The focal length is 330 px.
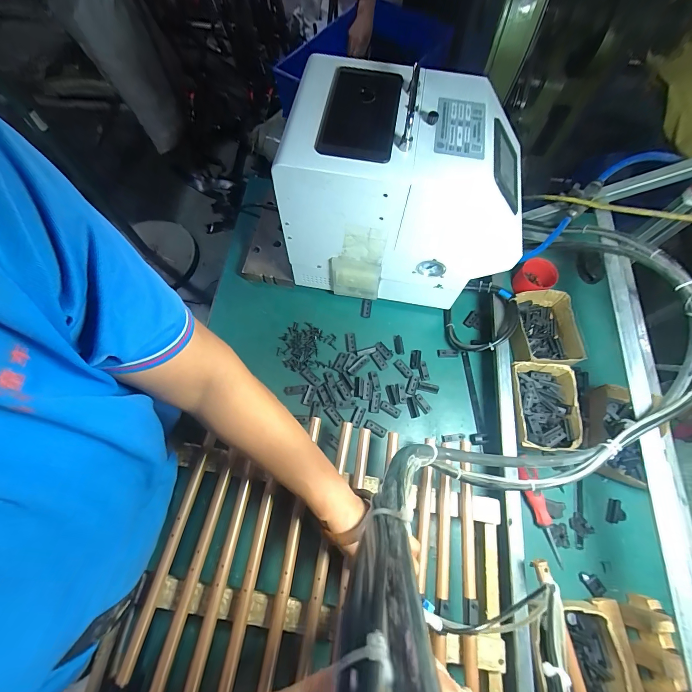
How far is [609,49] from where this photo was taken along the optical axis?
0.688m

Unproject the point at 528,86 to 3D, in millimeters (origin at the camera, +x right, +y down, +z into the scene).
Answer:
(389, -554, 713)

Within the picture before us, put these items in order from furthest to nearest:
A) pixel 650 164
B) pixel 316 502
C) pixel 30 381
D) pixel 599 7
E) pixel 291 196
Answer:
pixel 599 7, pixel 650 164, pixel 291 196, pixel 316 502, pixel 30 381

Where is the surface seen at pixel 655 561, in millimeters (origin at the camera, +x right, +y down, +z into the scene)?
(460, 321, 496)

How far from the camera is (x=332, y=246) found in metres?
0.518

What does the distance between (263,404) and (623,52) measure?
102.4cm

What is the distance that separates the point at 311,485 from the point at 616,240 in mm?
594

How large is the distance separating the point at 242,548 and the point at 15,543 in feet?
1.157

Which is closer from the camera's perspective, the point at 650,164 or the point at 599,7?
the point at 650,164

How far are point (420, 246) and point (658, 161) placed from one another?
15.81 inches

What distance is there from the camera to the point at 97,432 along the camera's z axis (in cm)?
23.0

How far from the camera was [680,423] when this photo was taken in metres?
1.324

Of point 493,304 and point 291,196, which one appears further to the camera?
point 493,304

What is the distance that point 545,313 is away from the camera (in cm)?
63.4

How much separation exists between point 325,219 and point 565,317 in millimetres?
468

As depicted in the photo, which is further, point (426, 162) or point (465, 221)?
point (465, 221)

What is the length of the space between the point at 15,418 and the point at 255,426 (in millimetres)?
203

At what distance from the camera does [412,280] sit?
1.866ft

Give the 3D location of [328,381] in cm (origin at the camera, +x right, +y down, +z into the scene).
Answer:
(-3.0, 6.2, 58.6)

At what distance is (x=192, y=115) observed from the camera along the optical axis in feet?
5.759

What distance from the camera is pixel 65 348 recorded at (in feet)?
0.670

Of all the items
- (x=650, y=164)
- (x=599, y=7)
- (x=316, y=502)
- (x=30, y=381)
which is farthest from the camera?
(x=599, y=7)

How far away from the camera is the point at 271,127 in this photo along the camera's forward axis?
113.9 cm
